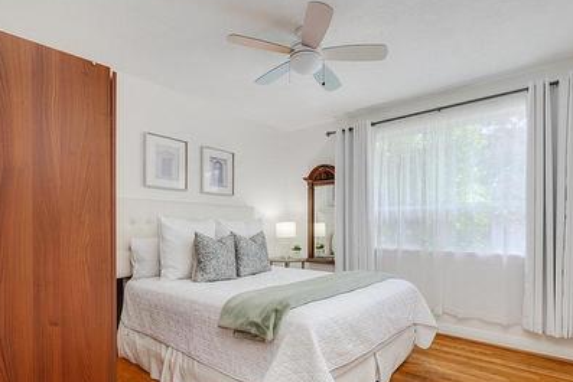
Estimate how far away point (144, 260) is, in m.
2.924
